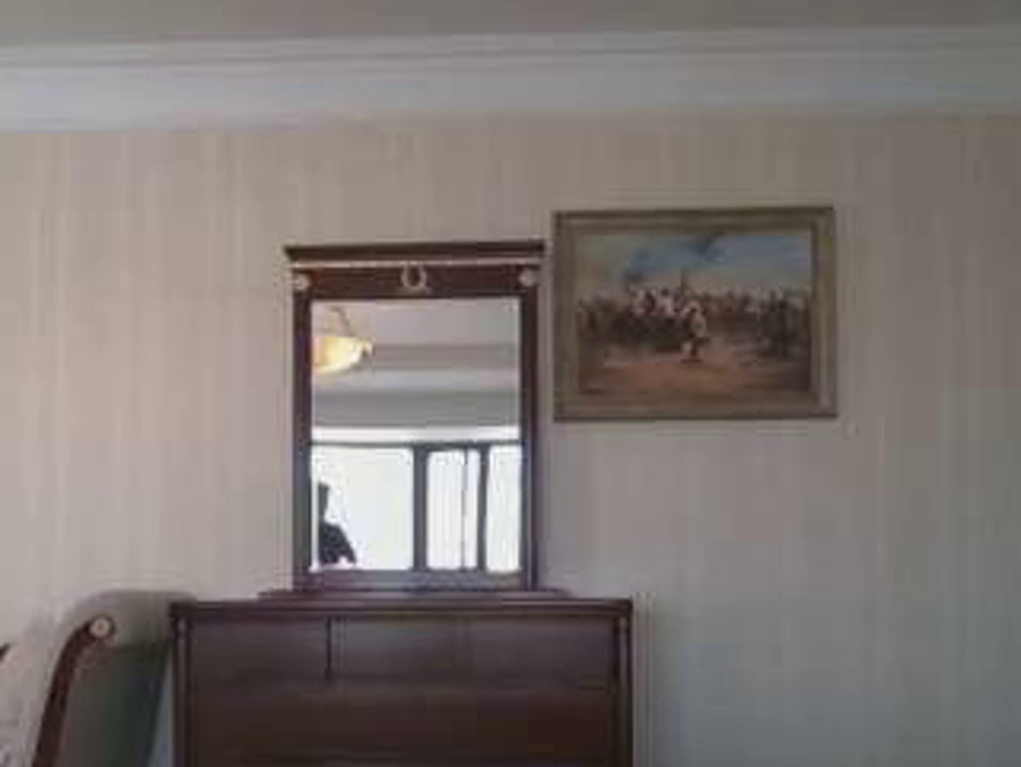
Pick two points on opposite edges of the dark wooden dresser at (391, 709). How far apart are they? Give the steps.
Real span ≈ 111.8 cm
Opposite edges: (176, 709), (628, 709)
Span in the image = 628 - 176 = 452 px
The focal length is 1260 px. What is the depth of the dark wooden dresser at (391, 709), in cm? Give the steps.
Depth = focal length · real span / span in the image = 1260 · 111.8 / 452 = 311.7 cm
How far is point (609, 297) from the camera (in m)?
3.567
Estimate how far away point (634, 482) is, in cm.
356.4
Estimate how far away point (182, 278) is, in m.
3.616
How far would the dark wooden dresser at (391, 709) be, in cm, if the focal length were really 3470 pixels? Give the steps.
Depth = focal length · real span / span in the image = 3470 · 111.8 / 452 = 858.3 cm
